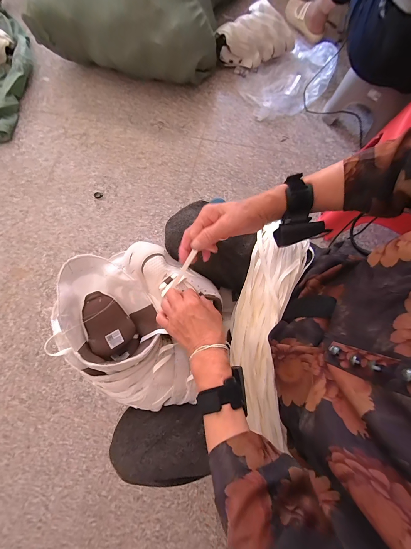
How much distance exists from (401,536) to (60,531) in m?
0.985

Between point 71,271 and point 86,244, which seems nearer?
point 71,271

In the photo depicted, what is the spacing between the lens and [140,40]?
2.764 ft

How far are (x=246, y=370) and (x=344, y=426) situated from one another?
0.198 meters

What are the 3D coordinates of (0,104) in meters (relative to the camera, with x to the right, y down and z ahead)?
(-0.858, -0.714, 0.984)

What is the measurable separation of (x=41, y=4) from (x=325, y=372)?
140.1 cm

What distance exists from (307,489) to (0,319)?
1045 mm

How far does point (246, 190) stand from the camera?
3.101 ft

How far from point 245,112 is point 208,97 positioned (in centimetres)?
18.6

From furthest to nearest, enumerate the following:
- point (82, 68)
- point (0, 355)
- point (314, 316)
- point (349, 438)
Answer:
1. point (82, 68)
2. point (0, 355)
3. point (314, 316)
4. point (349, 438)

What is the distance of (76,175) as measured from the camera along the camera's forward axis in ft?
3.204

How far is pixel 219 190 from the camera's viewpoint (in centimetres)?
95.0

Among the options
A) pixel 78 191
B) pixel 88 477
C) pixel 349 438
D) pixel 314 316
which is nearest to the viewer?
pixel 349 438

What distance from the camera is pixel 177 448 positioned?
1.264 ft

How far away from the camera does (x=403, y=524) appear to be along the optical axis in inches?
5.55

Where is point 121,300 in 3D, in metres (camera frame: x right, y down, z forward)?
(-0.155, 0.047, 0.432)

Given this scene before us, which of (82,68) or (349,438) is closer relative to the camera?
(349,438)

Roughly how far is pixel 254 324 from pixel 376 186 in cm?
26.7

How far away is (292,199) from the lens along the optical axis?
32.6 cm

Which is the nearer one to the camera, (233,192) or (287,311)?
(287,311)

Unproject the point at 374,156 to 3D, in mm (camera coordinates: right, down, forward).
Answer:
(213, -149, 295)

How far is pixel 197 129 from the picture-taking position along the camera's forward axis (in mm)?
999

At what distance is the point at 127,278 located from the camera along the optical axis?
42.0 cm
